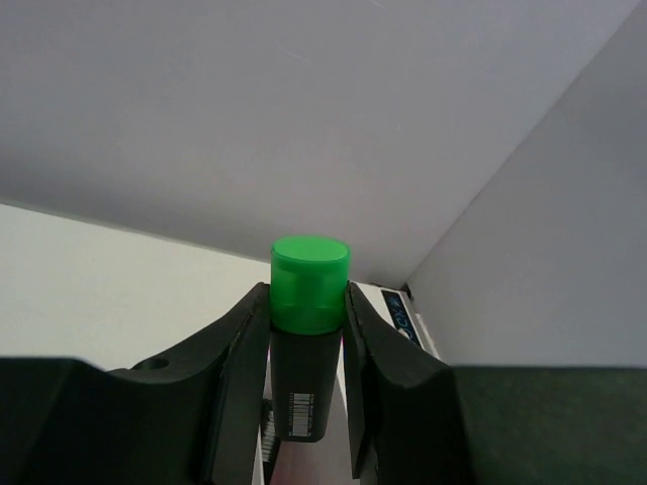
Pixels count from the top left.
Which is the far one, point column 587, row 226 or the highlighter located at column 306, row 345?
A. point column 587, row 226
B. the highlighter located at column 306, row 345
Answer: A
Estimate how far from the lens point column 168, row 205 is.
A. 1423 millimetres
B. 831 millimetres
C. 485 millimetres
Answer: C
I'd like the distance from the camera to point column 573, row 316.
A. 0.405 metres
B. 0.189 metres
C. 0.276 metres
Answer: A
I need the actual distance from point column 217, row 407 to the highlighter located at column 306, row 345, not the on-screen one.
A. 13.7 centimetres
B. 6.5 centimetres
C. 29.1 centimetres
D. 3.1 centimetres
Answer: B
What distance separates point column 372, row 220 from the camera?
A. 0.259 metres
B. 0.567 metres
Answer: B
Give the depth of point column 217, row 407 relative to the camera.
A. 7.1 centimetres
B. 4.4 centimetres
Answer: A
